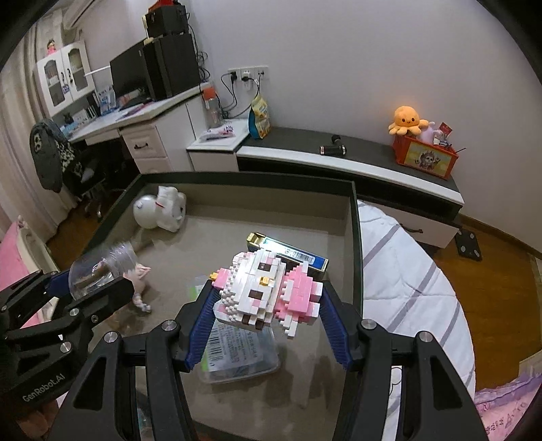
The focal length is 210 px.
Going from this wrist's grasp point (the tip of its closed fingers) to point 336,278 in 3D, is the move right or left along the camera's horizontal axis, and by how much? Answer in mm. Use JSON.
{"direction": "right", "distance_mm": 64}

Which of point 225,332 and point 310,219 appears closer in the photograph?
point 225,332

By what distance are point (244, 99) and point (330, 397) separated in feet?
4.33

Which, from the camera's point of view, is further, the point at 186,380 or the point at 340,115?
the point at 340,115

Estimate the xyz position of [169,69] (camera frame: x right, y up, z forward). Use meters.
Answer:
(-0.497, 0.834, 0.739)

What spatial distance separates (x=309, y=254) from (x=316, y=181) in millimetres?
76

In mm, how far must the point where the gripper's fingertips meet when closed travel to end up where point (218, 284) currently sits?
38

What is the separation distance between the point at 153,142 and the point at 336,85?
0.96 metres

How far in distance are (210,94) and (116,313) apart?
1.21 meters

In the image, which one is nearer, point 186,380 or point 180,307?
point 186,380

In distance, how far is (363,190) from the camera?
0.86 m

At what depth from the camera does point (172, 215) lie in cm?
22.4

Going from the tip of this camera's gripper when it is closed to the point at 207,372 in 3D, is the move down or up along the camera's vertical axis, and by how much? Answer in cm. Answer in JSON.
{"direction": "down", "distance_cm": 5.9}

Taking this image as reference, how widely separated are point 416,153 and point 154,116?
1.23m

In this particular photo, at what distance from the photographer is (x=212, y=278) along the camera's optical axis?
4.22 inches

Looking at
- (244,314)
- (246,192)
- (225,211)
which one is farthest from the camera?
(225,211)

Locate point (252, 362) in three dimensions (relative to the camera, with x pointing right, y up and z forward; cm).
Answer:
(-0.9, -8.7, 12.1)

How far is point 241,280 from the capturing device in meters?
0.10

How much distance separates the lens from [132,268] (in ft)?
0.56

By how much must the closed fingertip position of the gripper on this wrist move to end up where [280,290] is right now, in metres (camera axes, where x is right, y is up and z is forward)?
(0.006, 0.009, -0.031)

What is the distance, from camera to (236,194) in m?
0.24

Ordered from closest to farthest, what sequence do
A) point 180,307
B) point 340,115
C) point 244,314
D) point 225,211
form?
point 244,314 < point 180,307 < point 225,211 < point 340,115

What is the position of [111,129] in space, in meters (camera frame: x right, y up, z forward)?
(-0.872, 0.581, 0.822)

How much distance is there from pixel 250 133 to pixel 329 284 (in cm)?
109.9

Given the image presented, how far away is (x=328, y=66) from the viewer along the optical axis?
77.0 centimetres

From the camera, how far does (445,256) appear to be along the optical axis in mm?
910

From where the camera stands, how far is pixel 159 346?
2.39 inches
